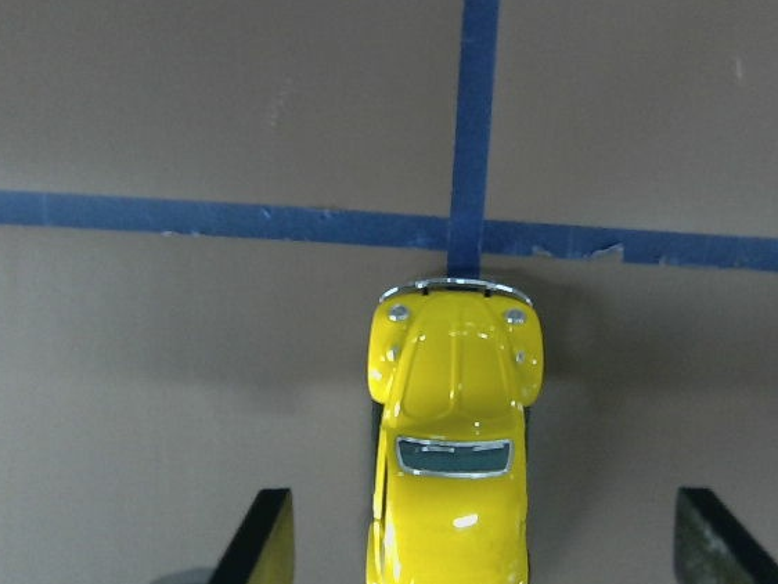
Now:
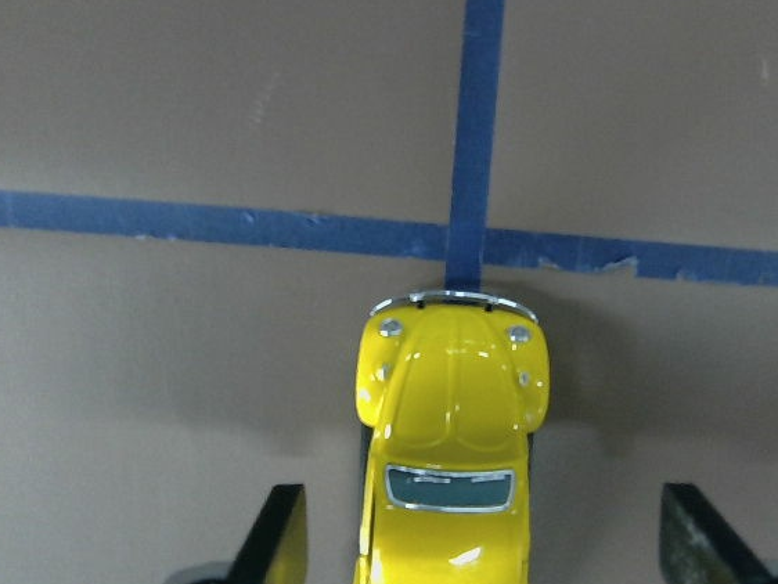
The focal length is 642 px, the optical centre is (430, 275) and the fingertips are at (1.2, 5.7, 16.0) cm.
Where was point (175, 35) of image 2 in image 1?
[193, 45]
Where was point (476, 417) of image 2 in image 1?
[477, 392]
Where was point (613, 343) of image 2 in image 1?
[602, 322]
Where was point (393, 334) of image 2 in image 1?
[401, 318]
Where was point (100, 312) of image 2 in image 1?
[130, 302]
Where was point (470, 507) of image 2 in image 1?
[472, 472]
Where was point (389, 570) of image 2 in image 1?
[401, 533]
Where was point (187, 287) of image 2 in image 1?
[210, 278]
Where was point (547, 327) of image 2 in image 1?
[541, 308]
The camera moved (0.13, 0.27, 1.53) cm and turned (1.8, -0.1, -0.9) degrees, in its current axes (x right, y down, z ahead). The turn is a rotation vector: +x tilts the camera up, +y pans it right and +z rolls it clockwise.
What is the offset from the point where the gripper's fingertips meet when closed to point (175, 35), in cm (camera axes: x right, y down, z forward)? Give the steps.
Same point in image 1: (193, 45)
Lens distortion: small
Corrected for the turn = (193, 45) rotated by (-1.8, 0.1, 0.9) degrees = (200, 64)
Disparity in y = 64 - 35 = 29 px
Pixels from centre = 64 - 275 = -211 px
Depth = (focal length * move down - pixels from centre * move ahead) / disparity = (642 * 0.27 - (-211) * 1.53) / 29 = (173.34 - (-322.83)) / 29 = 496.17 / 29 = 17.1 cm
Right of the camera = (x - centre x) * depth / focal length = (175 - 430) * 17.1 / 642 = -6.8 cm
Down from the camera = (y - centre y) * depth / focal length = (35 - 275) * 17.1 / 642 = -6.4 cm
From the fingertips = (right, down, depth) - fingertips = (-6.8, -6.4, 17.1) - (1.2, 5.7, 16.0) = (-8.0, -12.1, 1.1) cm
Would the fingertips close on that exact spot? no
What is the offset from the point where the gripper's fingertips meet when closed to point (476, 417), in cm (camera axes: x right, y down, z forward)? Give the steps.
Same point in image 1: (477, 392)
Lens distortion: small
Corrected for the turn = (477, 392) rotated by (-1.8, 0.1, 0.9) degrees = (476, 414)
Disparity in y = 414 - 417 = -3 px, too small to triangulate
Depth ~ 14.6 cm
Right of the camera = (x - centre x) * depth / focal length = (476 - 430) * 14.6 / 642 = 1.0 cm
Down from the camera = (y - centre y) * depth / focal length = (417 - 275) * 14.6 / 642 = 3.2 cm
From the fingertips = (right, down, depth) - fingertips = (1.0, 3.2, 14.6) - (1.2, 5.7, 16.0) = (-0.2, -2.5, -1.4) cm
Would the fingertips close on that exact spot? no
